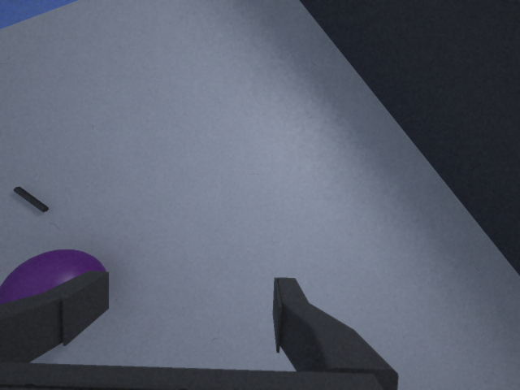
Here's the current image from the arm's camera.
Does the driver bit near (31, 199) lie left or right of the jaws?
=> left
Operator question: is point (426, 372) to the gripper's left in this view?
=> No.
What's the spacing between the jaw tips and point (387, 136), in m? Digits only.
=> 0.326
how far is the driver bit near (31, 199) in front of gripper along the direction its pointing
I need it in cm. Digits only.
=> 10.7
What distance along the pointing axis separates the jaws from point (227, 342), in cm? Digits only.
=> 11.3
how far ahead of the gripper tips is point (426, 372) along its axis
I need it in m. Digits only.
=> 0.146
